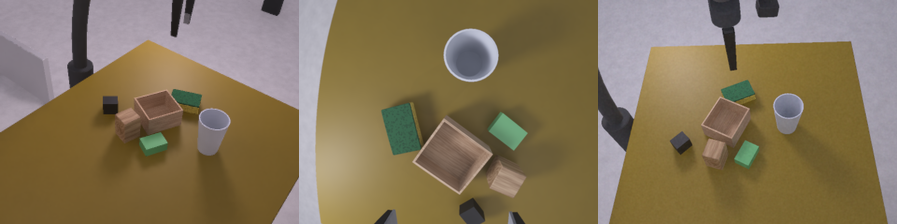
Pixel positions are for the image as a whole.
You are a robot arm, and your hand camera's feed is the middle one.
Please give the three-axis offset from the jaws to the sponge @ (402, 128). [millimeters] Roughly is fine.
117 millimetres to the left / 12 millimetres up / 291 millimetres forward.
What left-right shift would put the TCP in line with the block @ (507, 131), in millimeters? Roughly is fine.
88 millimetres to the right.
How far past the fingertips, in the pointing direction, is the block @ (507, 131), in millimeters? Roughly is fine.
Approximately 301 millimetres.
